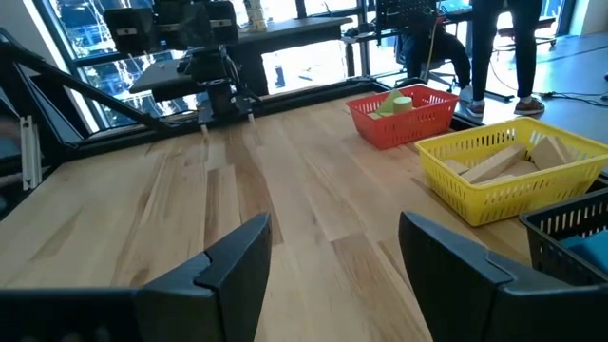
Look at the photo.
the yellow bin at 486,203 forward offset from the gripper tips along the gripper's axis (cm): 16.6
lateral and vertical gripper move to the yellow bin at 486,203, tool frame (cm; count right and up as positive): [15.9, -7.4]
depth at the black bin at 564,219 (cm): 24.2
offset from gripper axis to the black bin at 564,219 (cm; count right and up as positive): [19.4, -6.5]
